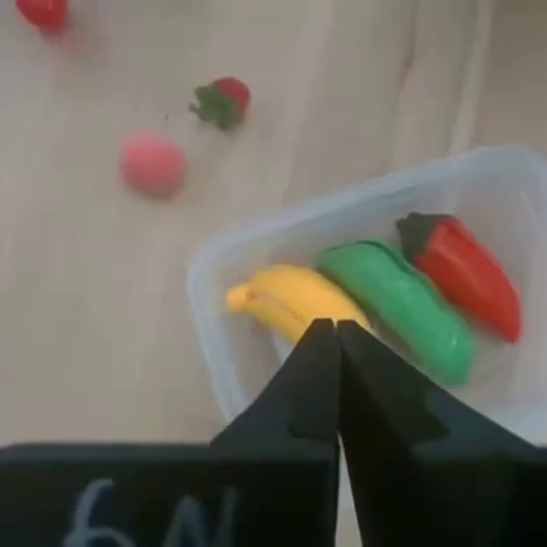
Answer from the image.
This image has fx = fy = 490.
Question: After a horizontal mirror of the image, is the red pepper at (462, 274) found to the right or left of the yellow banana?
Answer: left

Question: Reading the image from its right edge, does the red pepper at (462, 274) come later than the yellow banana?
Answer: no

